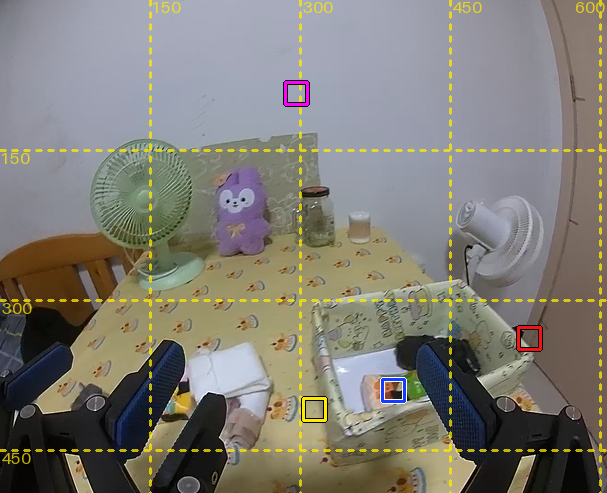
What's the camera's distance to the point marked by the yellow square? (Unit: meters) Close to 0.278 metres.
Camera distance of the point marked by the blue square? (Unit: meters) I'd say 0.250 metres.
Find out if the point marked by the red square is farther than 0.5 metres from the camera Yes
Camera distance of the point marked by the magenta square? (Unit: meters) Roughly 0.669 metres.
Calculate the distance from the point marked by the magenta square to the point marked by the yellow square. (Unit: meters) About 0.708 metres.
